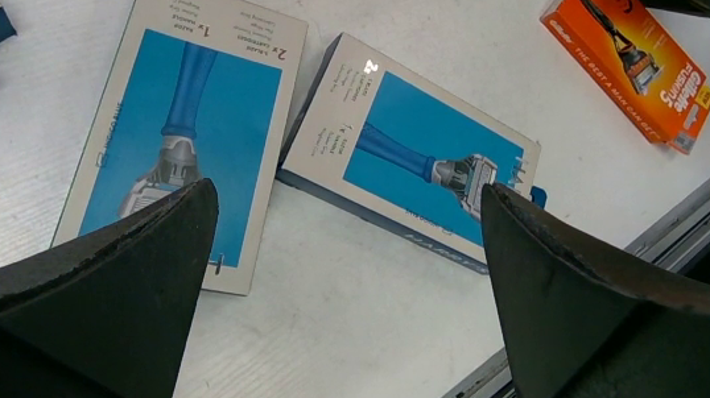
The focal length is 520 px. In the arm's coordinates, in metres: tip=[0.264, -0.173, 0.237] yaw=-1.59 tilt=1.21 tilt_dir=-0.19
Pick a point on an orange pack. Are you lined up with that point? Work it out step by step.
Orange pack: at (603, 27)
Going straight down, the gripper lands at: (241, 238)
Error right in the picture ≈ 0.332 m
Error up in the picture ≈ 0.216 m
Picture right, in the arm's axes = (cos(yaw), sin(yaw)) = (cos(-1.59), sin(-1.59)) = (-0.019, -1.000)
Picture up, in the arm's axes = (-sin(yaw), cos(yaw)) = (1.000, -0.019)
Move = error right · picture right + error up · picture up = 0.332 · (-0.019, -1.000) + 0.216 · (1.000, -0.019) = (0.210, -0.336) m
New position = tip + move = (0.264, -0.173) + (0.210, -0.336) = (0.474, -0.509) m
Length of the move = √(0.210² + (-0.336)²) = 0.396 m
Lined up (within 0.02 m)? 0.396 ≥ 0.02, so no
